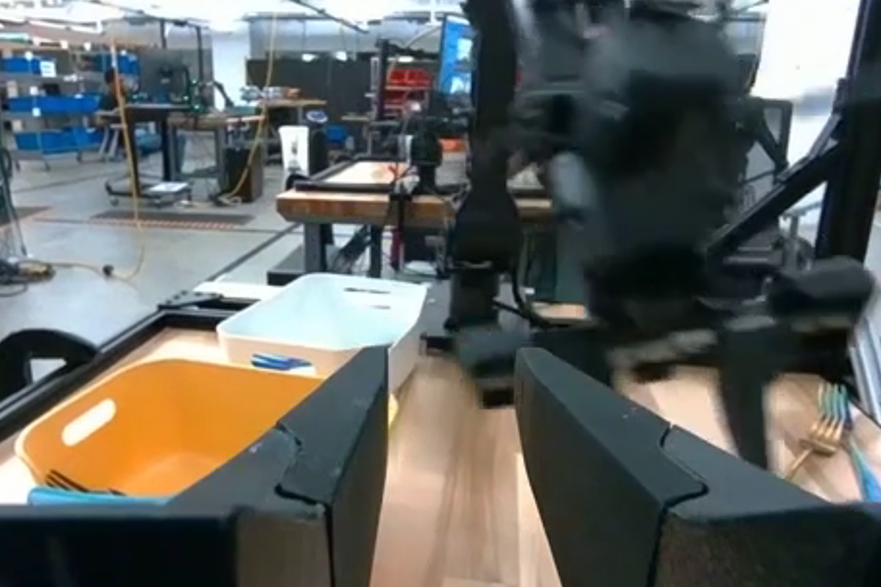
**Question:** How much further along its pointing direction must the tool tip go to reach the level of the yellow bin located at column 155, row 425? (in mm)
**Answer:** About 297 millimeters.

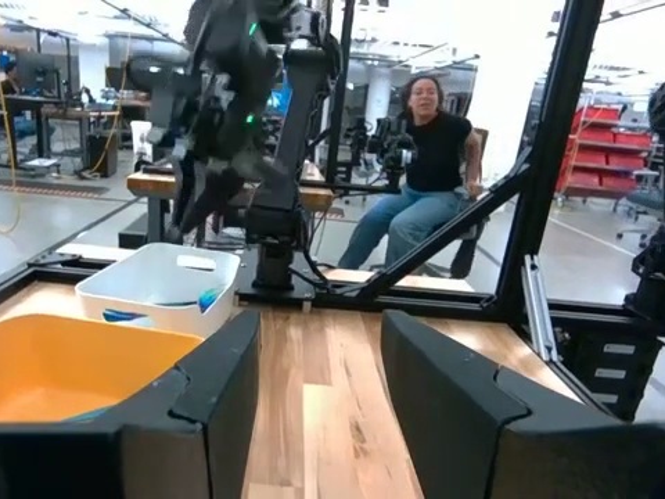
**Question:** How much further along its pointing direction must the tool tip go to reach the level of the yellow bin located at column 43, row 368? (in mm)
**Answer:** About 266 millimeters.

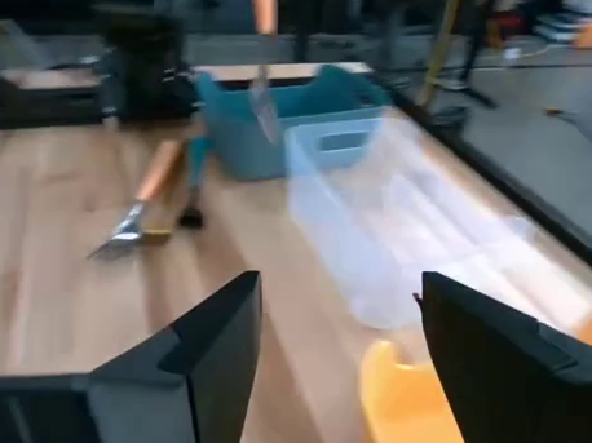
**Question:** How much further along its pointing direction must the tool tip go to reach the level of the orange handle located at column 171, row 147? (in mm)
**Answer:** About 386 millimeters.

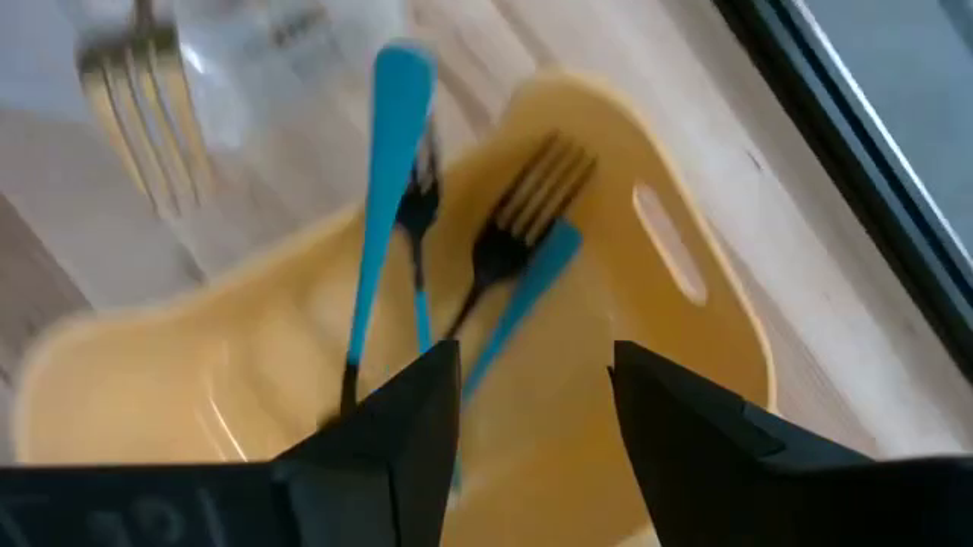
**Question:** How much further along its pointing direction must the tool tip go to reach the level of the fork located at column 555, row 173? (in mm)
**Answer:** About 92 millimeters.

